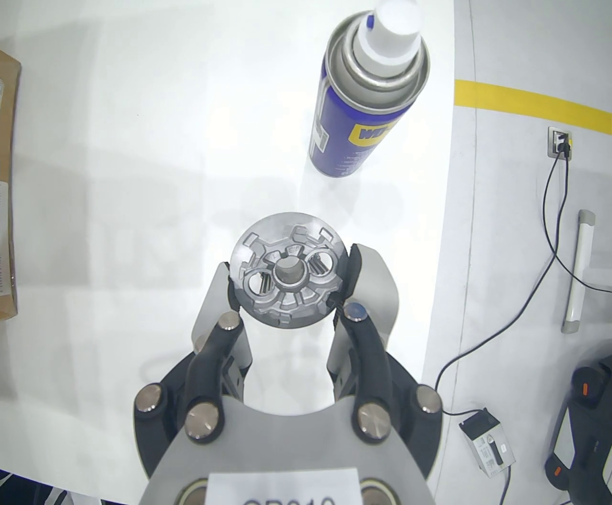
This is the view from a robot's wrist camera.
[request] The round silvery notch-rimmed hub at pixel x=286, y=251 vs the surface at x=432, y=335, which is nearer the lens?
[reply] The round silvery notch-rimmed hub at pixel x=286, y=251
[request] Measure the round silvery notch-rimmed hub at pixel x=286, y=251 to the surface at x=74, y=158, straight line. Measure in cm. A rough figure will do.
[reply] 22 centimetres
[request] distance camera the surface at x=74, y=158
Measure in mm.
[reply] 186 millimetres
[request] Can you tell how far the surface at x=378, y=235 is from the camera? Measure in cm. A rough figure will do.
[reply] 19 centimetres
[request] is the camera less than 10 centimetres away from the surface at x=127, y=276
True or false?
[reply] False
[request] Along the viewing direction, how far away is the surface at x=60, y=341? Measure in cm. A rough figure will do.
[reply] 20 centimetres
